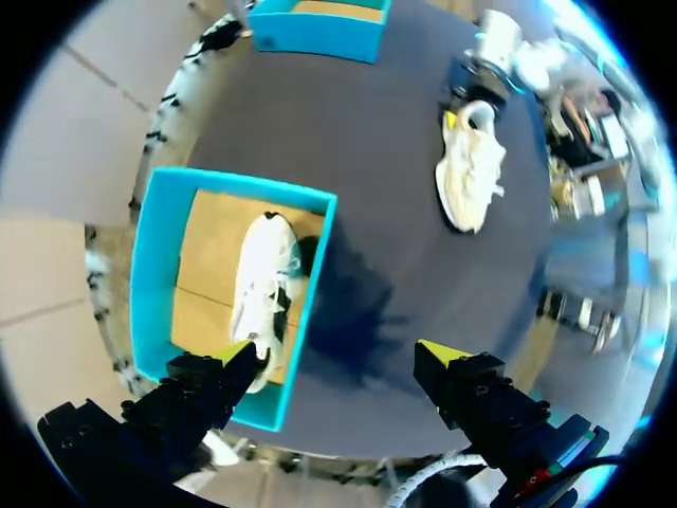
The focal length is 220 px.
Input: Using depth, how far is the spot at pixel column 410, row 147 from the spot at pixel column 397, row 372? I need it in inches. Leave out the unit.
Output: 18.8
Input: From where this photo was taken, how far away is the spot at pixel column 363, row 162? I need it in inches. Leave out the unit.
Output: 15.8
Input: How far from the camera would you say the spot at pixel column 397, row 372 is? I need it in inches. Leave out the unit.
Output: 16.9
Input: Pick the farther one: the spot at pixel column 302, row 431 or the spot at pixel column 312, row 198.
Output: spot at pixel column 302, row 431
Input: Estimate the distance between the camera and the spot at pixel column 408, row 386. I need it in inches. Leave out the unit.
Output: 17.1
Input: Quick one: depth of the spot at pixel column 410, row 147? I need it in inches. Leave out the unit.
Output: 16.0
Input: Work out how far the spot at pixel column 438, row 103 is from the camera's viewpoint. I need it in inches. Leave out the unit.
Output: 16.0
